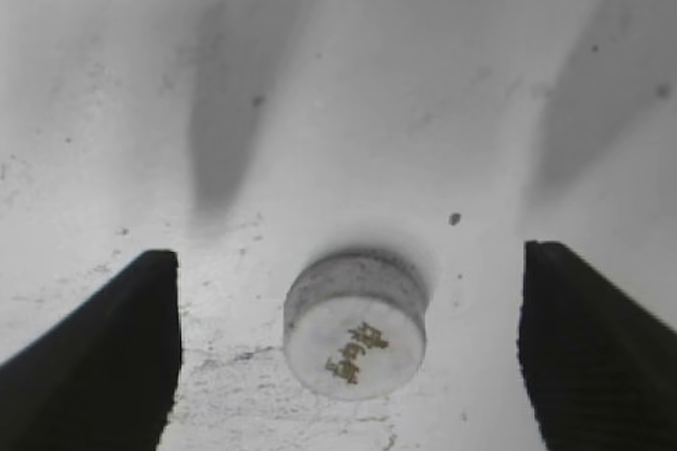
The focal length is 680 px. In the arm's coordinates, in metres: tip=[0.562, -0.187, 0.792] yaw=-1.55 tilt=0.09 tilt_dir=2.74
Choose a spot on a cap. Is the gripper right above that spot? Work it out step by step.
Cap: at (356, 325)
Going straight down, the gripper lands at: (356, 251)
Error right in the image ~ 0.001 m
Error up in the image ~ -0.012 m
Image right, in the arm's axes = (cos(yaw), sin(yaw)) = (cos(-1.55), sin(-1.55)) = (0.021, -1.000)
Image up, in the arm's axes = (-sin(yaw), cos(yaw)) = (1.000, 0.021)
Move = error right * image right + error up * image up = 0.001 * (0.021, -1.000) + (-0.012) * (1.000, 0.021) = (-0.012, -0.001) m
New position = tip + move = (0.562, -0.187) + (-0.012, -0.001) = (0.550, -0.188) m
Distance to move = sqrt((-0.012)**2 + (-0.001)**2) = 0.012 m
Lined up (within 0.02 m)? 0.012 < 0.02, so yes
